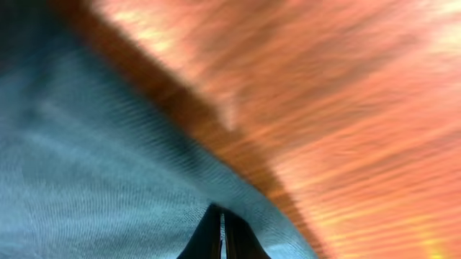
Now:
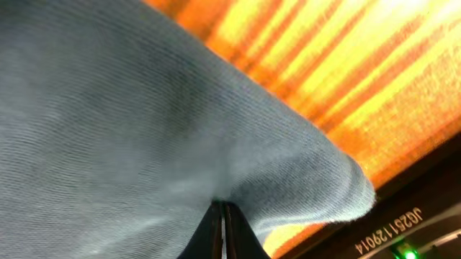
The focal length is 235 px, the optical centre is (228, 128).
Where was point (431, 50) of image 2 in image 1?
out of view
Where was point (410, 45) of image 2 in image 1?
out of view
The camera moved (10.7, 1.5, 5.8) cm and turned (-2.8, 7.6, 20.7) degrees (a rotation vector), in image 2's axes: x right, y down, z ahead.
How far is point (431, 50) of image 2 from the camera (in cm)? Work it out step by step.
Match in image 1: out of view, so can't triangulate
Depth by eye ≈ 8.0 cm
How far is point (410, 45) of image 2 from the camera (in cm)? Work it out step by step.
Match in image 1: out of view, so can't triangulate
Depth by eye ≈ 7.7 cm
